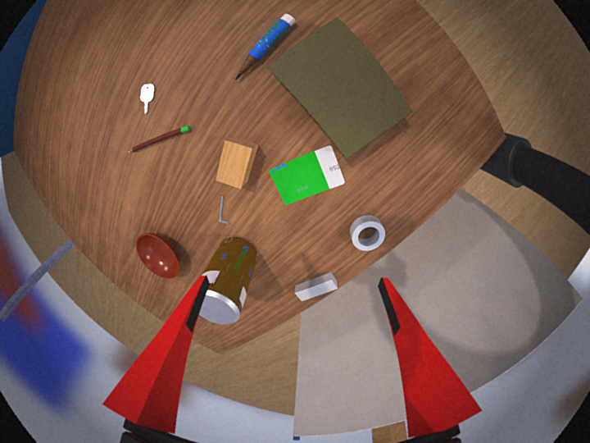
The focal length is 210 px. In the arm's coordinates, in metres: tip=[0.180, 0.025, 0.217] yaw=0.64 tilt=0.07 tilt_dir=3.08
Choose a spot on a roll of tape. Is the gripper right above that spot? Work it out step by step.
Roll of tape: at (369, 241)
Where the gripper would land: (302, 187)
Gap right in the picture ≈ 0.100 m
Gap up in the picture ≈ -0.076 m
Picture right, in the arm's axes = (cos(yaw), sin(yaw)) = (cos(0.64), sin(0.64)) = (0.802, 0.597)
Picture up, in the arm's axes = (-sin(yaw), cos(yaw)) = (-0.597, 0.802)
Move = gap right · picture right + gap up · picture up = 0.100 · (0.802, 0.597) + (-0.076) · (-0.597, 0.802) = (0.126, -0.001) m
Goal = tip + move = (0.180, 0.025) + (0.126, -0.001) = (0.306, 0.024) m
Distance to move = √(0.126² + (-0.001)²) = 0.126 m
Lined up (within 0.02 m)? 0.126 ≥ 0.02, so no
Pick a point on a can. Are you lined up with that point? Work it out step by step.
Can: at (229, 280)
Where the gripper would land: (302, 187)
Gap right in the picture ≈ -0.083 m
Gap up in the picture ≈ -0.083 m
Picture right, in the arm's axes = (cos(yaw), sin(yaw)) = (cos(0.64), sin(0.64)) = (0.802, 0.597)
Picture up, in the arm's axes = (-sin(yaw), cos(yaw)) = (-0.597, 0.802)
Move = gap right · picture right + gap up · picture up = -0.083 · (0.802, 0.597) + (-0.083) · (-0.597, 0.802) = (-0.017, -0.116) m
Goal = tip + move = (0.180, 0.025) + (-0.017, -0.116) = (0.163, -0.091) m
Distance to move = √((-0.017)² + (-0.116)²) = 0.117 m
Lined up (within 0.02 m)? 0.117 ≥ 0.02, so no
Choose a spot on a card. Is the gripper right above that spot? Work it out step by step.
Card: at (307, 175)
Where the gripper would land: (302, 187)
Gap right in the picture ≈ 0.006 m
Gap up in the picture ≈ 0.018 m
Picture right, in the arm's axes = (cos(yaw), sin(yaw)) = (cos(0.64), sin(0.64)) = (0.802, 0.597)
Picture up, in the arm's axes = (-sin(yaw), cos(yaw)) = (-0.597, 0.802)
Move = gap right · picture right + gap up · picture up = 0.006 · (0.802, 0.597) + 0.018 · (-0.597, 0.802) = (-0.006, 0.018) m
Goal = tip + move = (0.180, 0.025) + (-0.006, 0.018) = (0.174, 0.043) m
Distance to move = √((-0.006)² + 0.018²) = 0.019 m
Lined up (within 0.02 m)? 0.019 < 0.02, so yes
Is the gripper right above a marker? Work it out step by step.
Marker: at (267, 42)
Where the gripper would land: (302, 187)
Gap right in the picture ≈ -0.041 m
Gap up in the picture ≈ 0.185 m
Picture right, in the arm's axes = (cos(yaw), sin(yaw)) = (cos(0.64), sin(0.64)) = (0.802, 0.597)
Picture up, in the arm's axes = (-sin(yaw), cos(yaw)) = (-0.597, 0.802)
Move = gap right · picture right + gap up · picture up = -0.041 · (0.802, 0.597) + 0.185 · (-0.597, 0.802) = (-0.143, 0.124) m
Goal = tip + move = (0.180, 0.025) + (-0.143, 0.124) = (0.037, 0.149) m
Distance to move = √((-0.143)² + 0.124²) = 0.189 m
Lined up (within 0.02 m)? 0.189 ≥ 0.02, so no
